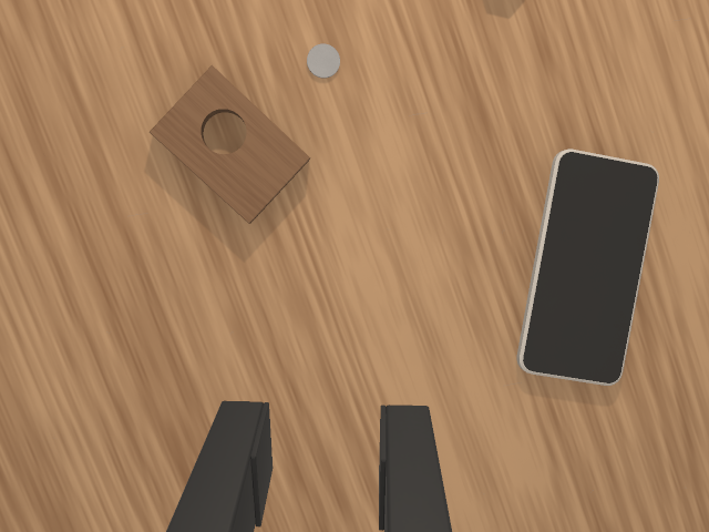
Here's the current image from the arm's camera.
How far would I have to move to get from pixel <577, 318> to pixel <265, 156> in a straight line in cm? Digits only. 23
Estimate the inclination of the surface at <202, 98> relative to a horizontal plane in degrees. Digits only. 0
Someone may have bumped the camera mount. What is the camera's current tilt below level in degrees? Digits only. 83
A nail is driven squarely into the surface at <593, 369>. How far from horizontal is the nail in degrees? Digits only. 90
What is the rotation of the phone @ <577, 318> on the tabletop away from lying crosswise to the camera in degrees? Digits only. 80
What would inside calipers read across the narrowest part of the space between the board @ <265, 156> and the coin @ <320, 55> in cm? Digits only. 4
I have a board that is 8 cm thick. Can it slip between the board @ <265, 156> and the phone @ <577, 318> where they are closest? Yep.
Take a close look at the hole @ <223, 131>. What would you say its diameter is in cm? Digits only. 3
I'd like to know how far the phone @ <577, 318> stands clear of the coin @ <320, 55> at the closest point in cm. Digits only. 15
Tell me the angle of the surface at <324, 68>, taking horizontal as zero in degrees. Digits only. 0
